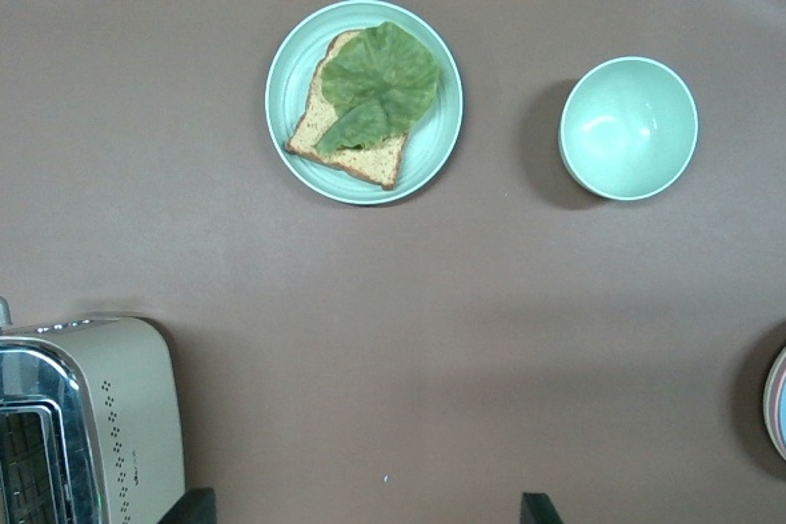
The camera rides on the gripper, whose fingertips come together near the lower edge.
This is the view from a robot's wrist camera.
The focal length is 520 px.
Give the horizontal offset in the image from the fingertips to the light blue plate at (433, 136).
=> Right 43 millimetres
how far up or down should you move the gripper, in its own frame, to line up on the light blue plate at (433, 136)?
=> Up 224 millimetres
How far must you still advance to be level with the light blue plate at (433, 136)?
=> 387 millimetres
